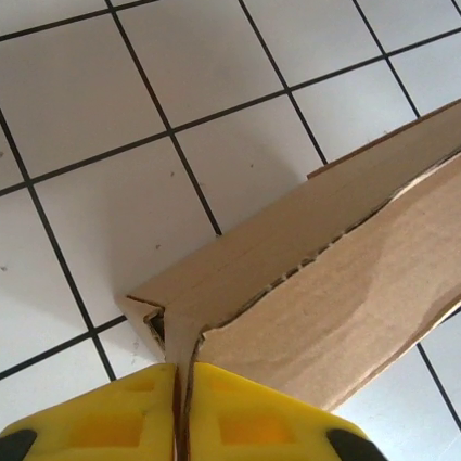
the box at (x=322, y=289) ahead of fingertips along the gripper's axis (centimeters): 2.9
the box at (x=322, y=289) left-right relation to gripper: right
